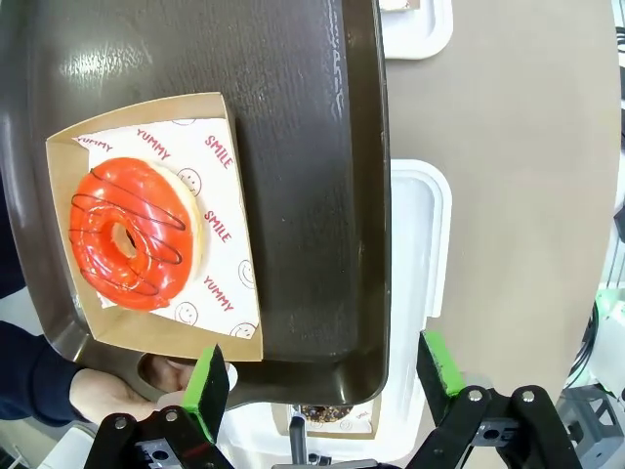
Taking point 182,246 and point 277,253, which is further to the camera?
point 277,253

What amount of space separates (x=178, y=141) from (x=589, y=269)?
49.4 cm

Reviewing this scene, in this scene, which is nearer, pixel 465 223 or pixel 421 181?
pixel 421 181

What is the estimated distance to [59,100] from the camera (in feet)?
0.654

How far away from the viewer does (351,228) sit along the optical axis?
20.0 centimetres

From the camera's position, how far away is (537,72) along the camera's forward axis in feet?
1.022

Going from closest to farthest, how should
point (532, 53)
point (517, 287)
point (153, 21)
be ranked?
point (153, 21)
point (532, 53)
point (517, 287)

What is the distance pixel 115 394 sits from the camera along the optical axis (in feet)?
0.735

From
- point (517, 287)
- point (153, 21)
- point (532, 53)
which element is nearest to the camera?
point (153, 21)

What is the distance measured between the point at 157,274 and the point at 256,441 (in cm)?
45.4

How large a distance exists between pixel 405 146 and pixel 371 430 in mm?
397

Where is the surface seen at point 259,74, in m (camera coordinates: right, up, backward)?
(-0.029, 0.091, -0.180)

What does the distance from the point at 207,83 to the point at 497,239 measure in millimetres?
352

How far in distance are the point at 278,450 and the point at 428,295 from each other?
357mm

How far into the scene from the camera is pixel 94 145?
190 millimetres

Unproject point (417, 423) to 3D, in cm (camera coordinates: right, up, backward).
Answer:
(15.3, -26.6, -44.7)

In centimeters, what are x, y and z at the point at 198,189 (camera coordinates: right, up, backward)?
(-6.2, 2.8, -18.8)

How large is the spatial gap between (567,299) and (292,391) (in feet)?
1.302

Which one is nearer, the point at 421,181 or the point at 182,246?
the point at 182,246

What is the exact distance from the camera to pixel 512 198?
0.361 m

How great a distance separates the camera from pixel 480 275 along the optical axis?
1.292ft

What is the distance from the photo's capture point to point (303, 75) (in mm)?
178

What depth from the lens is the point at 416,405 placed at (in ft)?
1.436
